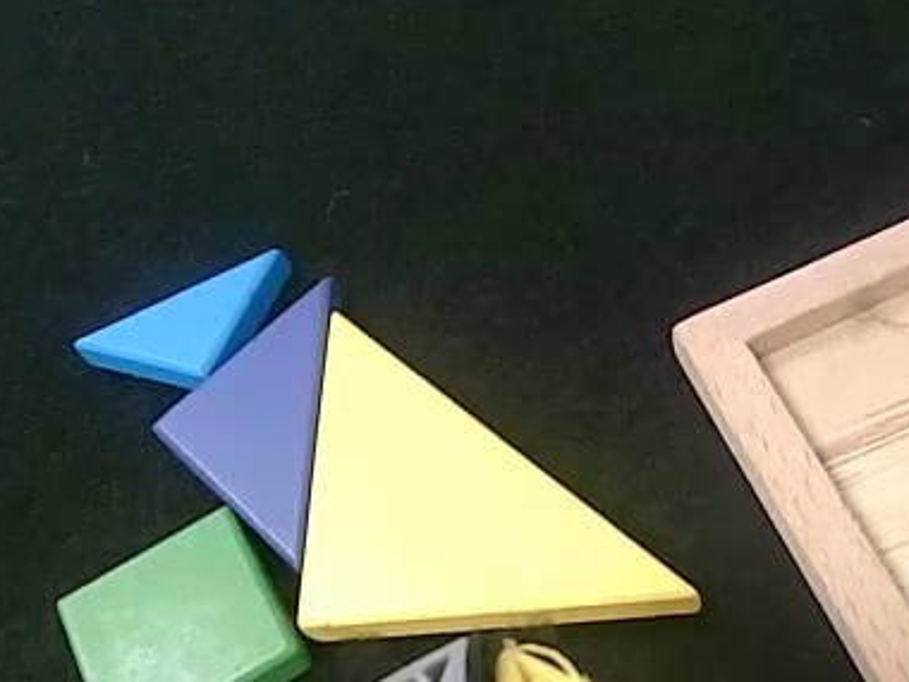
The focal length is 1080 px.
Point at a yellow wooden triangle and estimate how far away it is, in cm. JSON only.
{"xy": [429, 518], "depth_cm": 18.2}
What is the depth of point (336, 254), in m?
0.225
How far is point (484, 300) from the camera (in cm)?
21.1
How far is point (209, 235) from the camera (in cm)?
23.5
